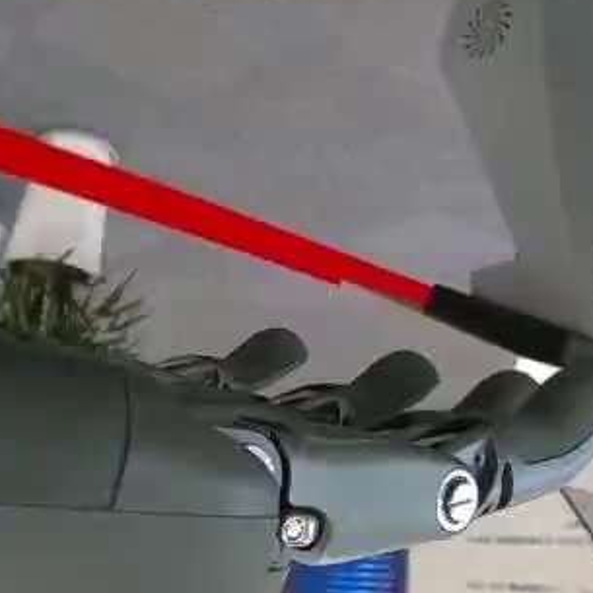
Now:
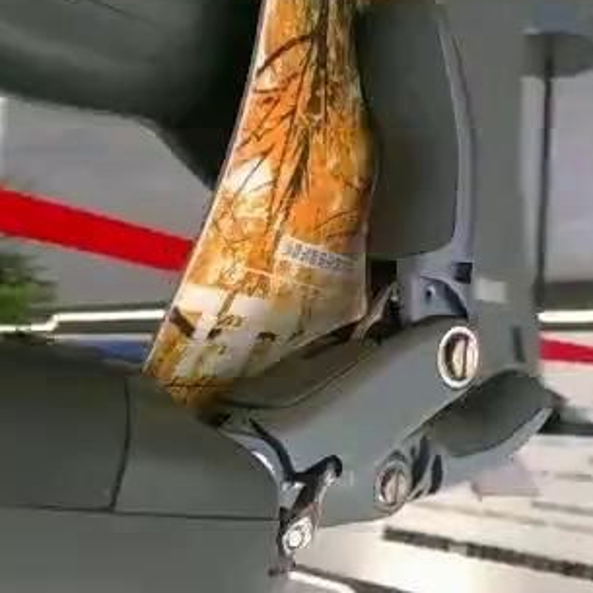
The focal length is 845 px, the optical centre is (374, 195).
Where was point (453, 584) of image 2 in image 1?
out of view
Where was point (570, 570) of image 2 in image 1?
out of view
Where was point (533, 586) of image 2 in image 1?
out of view
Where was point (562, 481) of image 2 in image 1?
out of view
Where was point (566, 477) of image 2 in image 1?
out of view
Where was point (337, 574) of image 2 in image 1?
out of view
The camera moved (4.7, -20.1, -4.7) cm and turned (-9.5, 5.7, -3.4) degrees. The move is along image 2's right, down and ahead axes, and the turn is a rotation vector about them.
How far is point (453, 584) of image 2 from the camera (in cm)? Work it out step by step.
Same point in image 1: out of view, so can't triangulate
Estimated depth: about 568.4 cm
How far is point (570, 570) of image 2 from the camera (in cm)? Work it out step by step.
Same point in image 1: out of view, so can't triangulate
Estimated depth: about 516.6 cm
